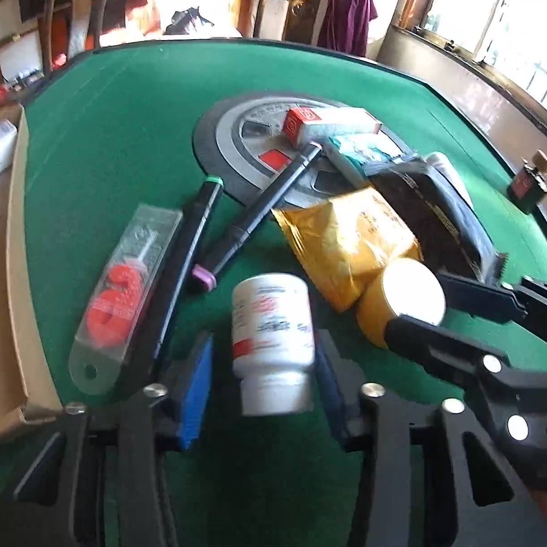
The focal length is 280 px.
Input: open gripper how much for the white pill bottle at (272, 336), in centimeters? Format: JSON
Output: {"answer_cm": 3.3}
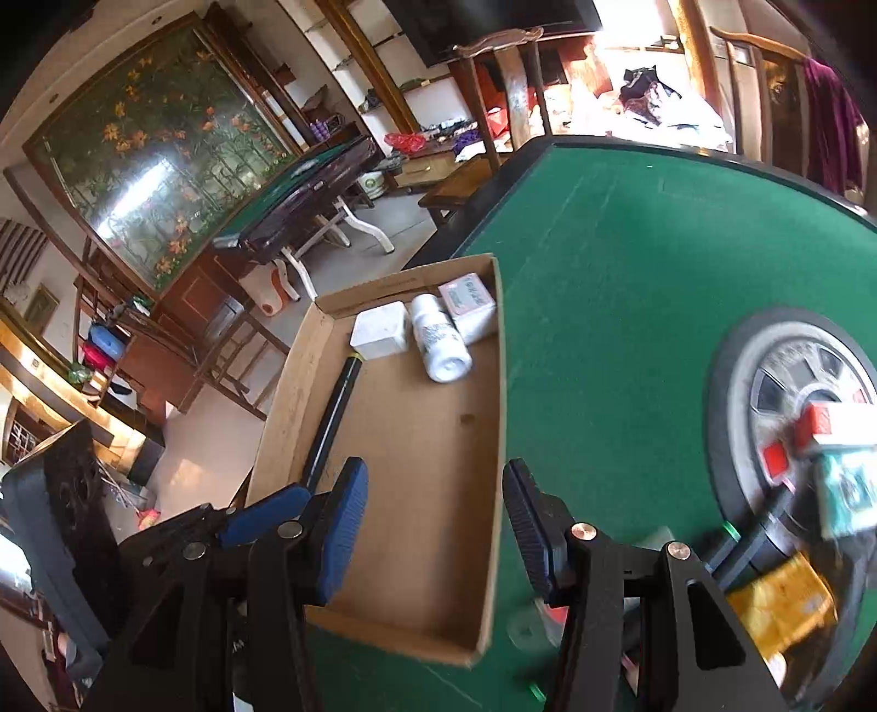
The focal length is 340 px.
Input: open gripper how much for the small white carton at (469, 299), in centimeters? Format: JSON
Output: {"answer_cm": 3.5}
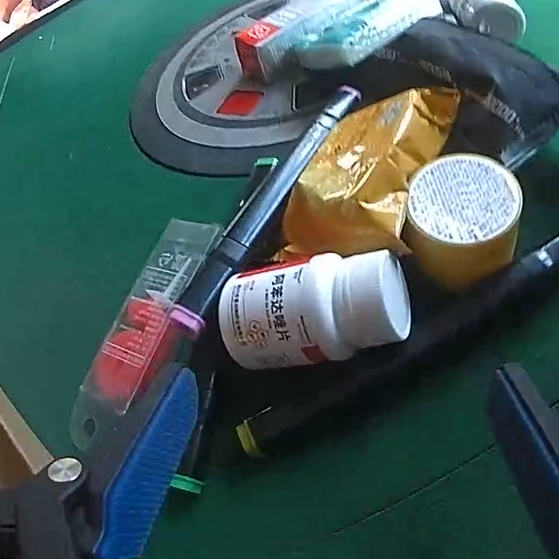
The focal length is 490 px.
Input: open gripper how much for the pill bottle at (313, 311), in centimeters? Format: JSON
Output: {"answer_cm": 3.1}
